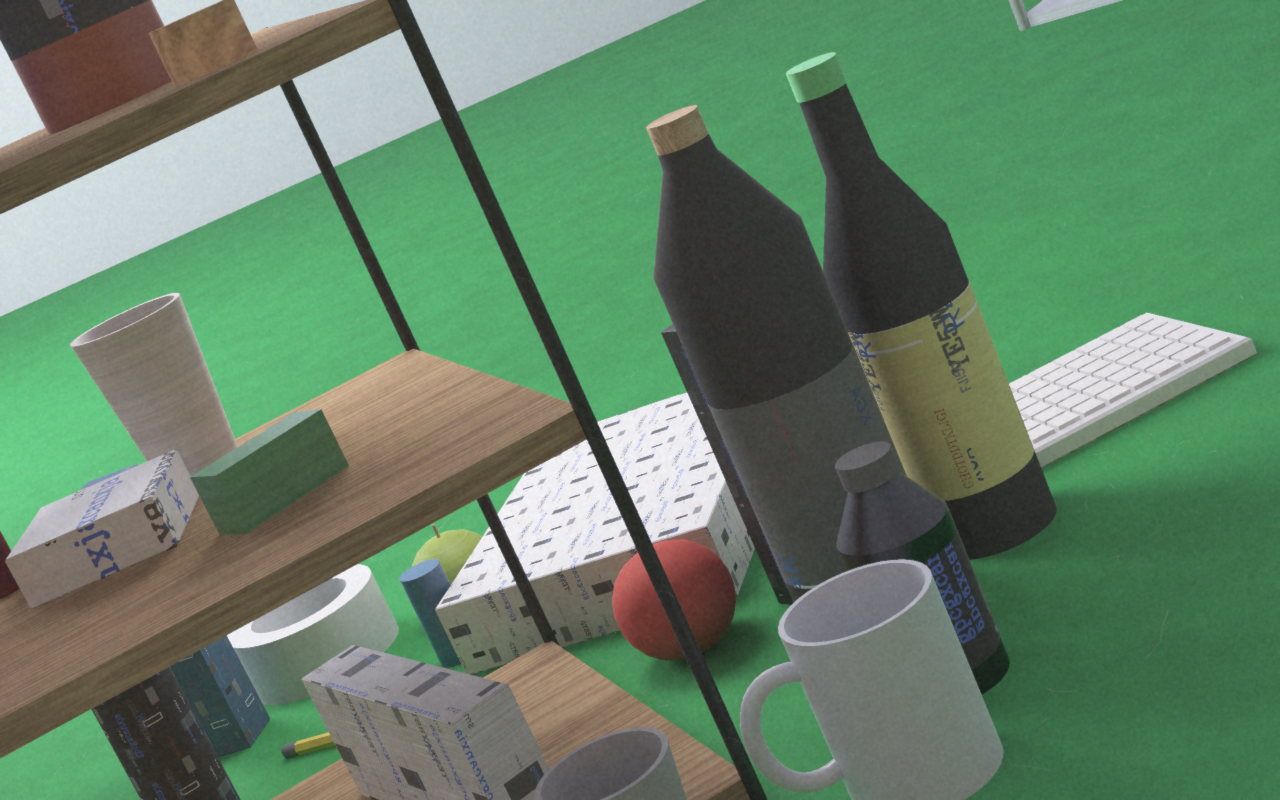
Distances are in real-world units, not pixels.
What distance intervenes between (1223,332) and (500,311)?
3.899ft

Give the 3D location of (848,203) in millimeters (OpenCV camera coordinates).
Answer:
(117, -110, 1140)

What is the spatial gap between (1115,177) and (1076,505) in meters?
0.698

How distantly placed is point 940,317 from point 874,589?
0.214 m

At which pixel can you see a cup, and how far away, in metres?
(158, 382), 1.118 metres

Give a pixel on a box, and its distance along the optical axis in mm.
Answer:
[425,729], 1052 mm

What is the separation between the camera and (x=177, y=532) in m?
1.041

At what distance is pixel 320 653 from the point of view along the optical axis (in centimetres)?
142.7

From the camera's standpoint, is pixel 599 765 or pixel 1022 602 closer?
pixel 599 765

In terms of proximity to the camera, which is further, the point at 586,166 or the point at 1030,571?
the point at 586,166

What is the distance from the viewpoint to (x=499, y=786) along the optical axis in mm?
1035

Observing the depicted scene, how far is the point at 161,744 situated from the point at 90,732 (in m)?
0.349

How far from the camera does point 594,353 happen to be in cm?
200.9

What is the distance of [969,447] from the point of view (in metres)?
1.162

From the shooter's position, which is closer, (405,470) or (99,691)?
(99,691)

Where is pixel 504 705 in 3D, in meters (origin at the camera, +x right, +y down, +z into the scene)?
(-0.069, 0.156, 1.036)

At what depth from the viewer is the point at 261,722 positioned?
141.0 centimetres

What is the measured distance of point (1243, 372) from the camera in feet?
4.207

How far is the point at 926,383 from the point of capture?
1.152m
